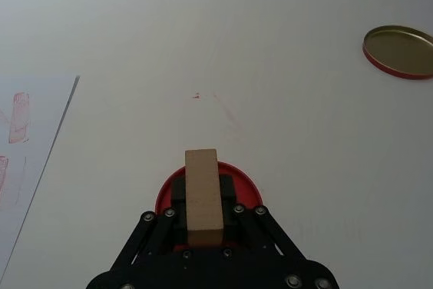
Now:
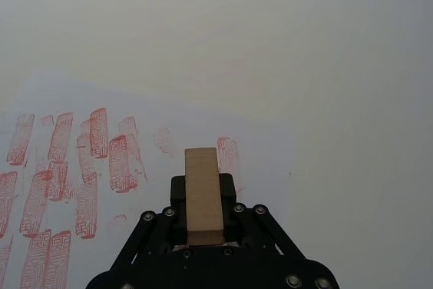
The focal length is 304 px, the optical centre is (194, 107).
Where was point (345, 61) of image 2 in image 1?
[117, 31]
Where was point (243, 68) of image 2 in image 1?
[41, 50]
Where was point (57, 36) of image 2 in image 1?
out of view
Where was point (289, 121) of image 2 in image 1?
[69, 77]
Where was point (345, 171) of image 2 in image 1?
[105, 99]
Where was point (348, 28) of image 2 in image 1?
[123, 9]
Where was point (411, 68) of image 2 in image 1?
[161, 27]
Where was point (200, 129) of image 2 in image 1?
[1, 96]
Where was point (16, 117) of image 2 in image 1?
out of view
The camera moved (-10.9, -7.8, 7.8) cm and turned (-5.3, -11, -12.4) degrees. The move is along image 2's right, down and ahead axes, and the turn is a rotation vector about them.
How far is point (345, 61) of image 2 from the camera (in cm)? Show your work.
In image 1: (117, 31)
Lens distortion: small
With the camera's turn undone = (117, 31) rotated by (5.3, 11, 12.4) degrees = (196, -6)
Disparity in x = 196 - 345 = -149 px
Pixels from centre = 196 - 194 = 2 px
Depth = (focal length · move right - pixels from centre · move ahead) / disparity = (304 · (-10.9) - 2 · 7.8) / (-149) = (-3313.6 - 15.6) / (-149) = -3329.2 / (-149) = 22.3 cm
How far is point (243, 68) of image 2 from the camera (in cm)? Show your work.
In image 1: (41, 50)
Lens distortion: small
With the camera's turn undone = (41, 50) rotated by (5.3, 11, 12.4) degrees = (123, 1)
Disparity in x = 123 - 243 = -120 px
Pixels from centre = 123 - 194 = -71 px
Depth = (focal length · move right - pixels from centre · move ahead) / disparity = (304 · (-10.9) - (-71) · 7.8) / (-120) = (-3313.6 - (-553.8)) / (-120) = -2759.8 / (-120) = 23.0 cm
